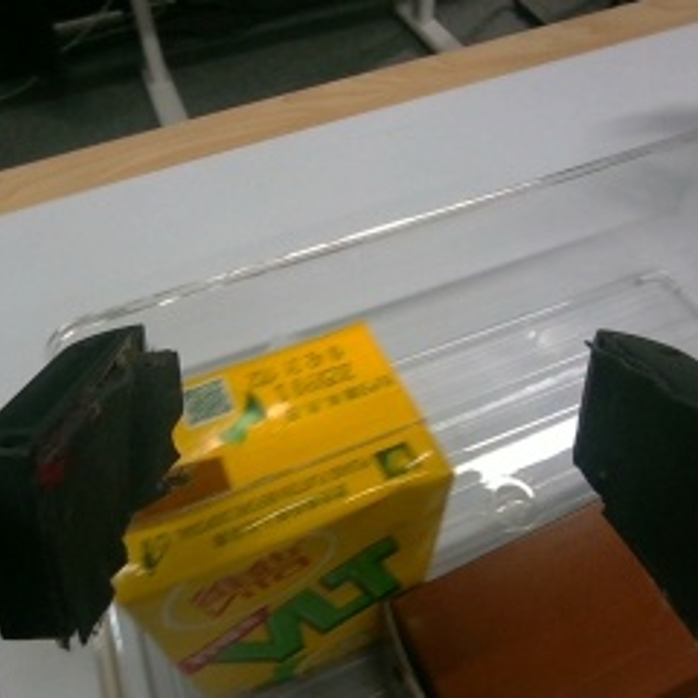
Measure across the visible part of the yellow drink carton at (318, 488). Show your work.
Physical size ≈ 6.2 cm
Endpoints: (121, 601), (427, 427)
Size in pixels = √((427 - 121)² + (601 - 427)²) = 352 px
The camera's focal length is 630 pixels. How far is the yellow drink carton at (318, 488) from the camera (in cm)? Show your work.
Distance from the camera = focal length × physical size / size in pixels = 630 × 6.2 / 352 = 11.1 cm
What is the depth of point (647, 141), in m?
0.36
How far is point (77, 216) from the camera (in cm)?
34.7
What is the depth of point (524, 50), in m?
0.47
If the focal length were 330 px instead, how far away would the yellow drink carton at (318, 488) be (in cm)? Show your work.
Distance from the camera = focal length × physical size / size in pixels = 330 × 6.2 / 352 = 5.8 cm
